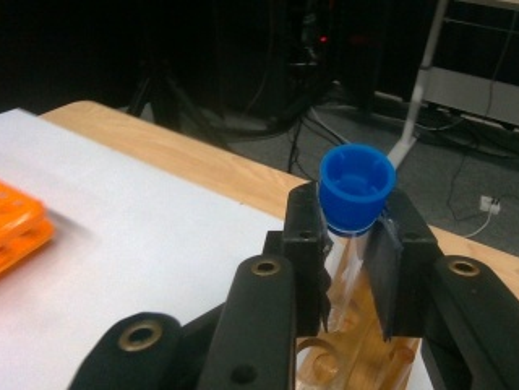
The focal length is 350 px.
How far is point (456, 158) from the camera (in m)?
1.653
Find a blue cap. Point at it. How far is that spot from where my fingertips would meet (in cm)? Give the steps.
Where the fingertips would meet: at (337, 215), depth ~ 11.2 cm
Blue cap: at (356, 168), depth ~ 7.9 cm
Ahead = object depth - fingertip depth = 7.9 - 11.2 = -3.3 cm
Right of the fingertips ~ 0.2 cm
Down from the fingertips ~ -1.2 cm
Total distance = sqrt(ahead**2 + right**2 + down**2) = sqrt((-3.3)**2 + 0.2**2 + (-1.2)**2) = 3.5 cm
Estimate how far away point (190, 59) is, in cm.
148.1
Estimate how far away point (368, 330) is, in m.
0.186
